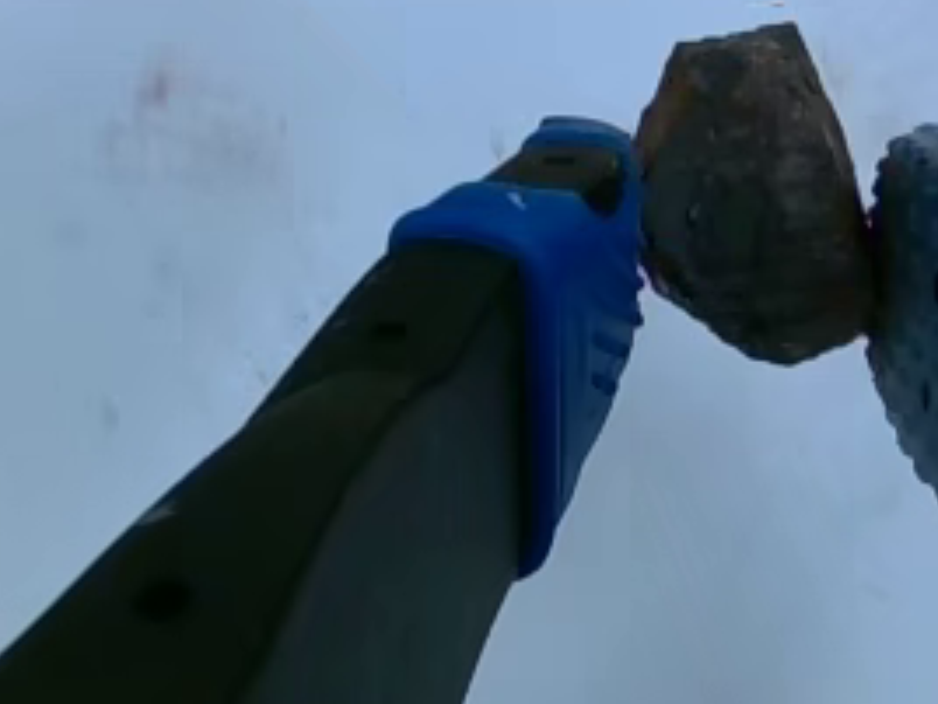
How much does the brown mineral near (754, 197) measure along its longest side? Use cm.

About 3.3 cm

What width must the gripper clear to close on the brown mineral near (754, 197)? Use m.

About 0.022 m

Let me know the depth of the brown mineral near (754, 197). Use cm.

About 13.4 cm

